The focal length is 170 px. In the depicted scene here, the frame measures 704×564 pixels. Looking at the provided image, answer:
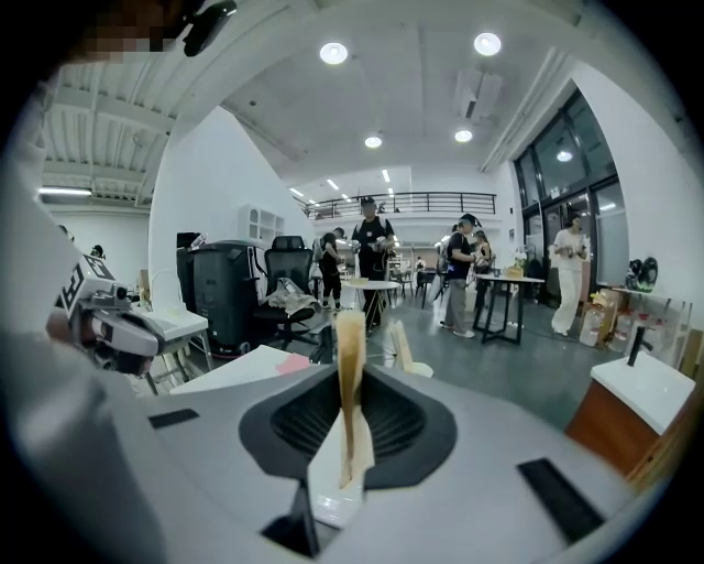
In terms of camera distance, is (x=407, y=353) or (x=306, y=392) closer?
(x=306, y=392)

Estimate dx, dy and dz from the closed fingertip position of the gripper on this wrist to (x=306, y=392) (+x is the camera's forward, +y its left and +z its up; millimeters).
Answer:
(-30, 18, -3)

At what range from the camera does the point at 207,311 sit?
46.84 inches

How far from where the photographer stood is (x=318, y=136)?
474.7cm

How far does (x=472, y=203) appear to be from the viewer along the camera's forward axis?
4829mm

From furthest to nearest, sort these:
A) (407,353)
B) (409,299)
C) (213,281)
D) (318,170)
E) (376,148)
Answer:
(318,170)
(376,148)
(409,299)
(213,281)
(407,353)

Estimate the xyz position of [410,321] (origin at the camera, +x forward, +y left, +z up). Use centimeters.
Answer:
(239.3, -84.6, -53.4)

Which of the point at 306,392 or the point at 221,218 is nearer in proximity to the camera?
the point at 306,392

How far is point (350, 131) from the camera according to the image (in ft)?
14.807

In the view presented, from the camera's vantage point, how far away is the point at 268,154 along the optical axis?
5.285 metres

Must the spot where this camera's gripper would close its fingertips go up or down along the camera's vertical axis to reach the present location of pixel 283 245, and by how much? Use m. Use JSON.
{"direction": "up", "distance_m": 0.493}

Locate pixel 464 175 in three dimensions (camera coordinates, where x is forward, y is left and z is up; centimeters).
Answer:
(484.9, -410.4, 409.6)

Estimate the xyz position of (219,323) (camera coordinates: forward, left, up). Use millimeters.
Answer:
(1196, 1178, -329)

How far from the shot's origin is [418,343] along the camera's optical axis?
66.47 inches

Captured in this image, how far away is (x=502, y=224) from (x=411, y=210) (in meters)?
3.218

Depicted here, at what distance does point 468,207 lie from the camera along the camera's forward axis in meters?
4.940

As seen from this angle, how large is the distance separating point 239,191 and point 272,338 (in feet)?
8.583

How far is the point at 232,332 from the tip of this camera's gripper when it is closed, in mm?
1589

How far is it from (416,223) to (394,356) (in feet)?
17.667

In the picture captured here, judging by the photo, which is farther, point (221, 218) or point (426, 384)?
point (221, 218)

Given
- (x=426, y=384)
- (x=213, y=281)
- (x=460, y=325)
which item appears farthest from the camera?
(x=460, y=325)

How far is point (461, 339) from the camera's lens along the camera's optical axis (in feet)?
5.571

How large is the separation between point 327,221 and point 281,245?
5.161 m

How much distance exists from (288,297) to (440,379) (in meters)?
1.428

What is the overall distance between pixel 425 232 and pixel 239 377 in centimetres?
661.8

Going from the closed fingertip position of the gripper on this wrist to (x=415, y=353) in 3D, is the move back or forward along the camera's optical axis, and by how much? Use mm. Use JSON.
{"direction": "forward", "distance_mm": 1392}

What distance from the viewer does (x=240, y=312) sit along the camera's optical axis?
131.2 centimetres
